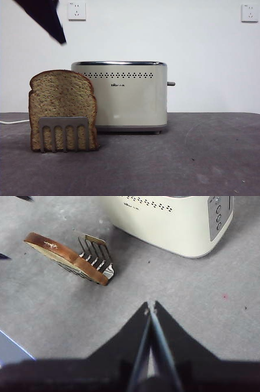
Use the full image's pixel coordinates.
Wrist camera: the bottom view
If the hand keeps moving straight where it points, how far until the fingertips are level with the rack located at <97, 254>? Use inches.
16
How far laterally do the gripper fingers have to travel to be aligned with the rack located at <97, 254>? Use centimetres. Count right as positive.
-11
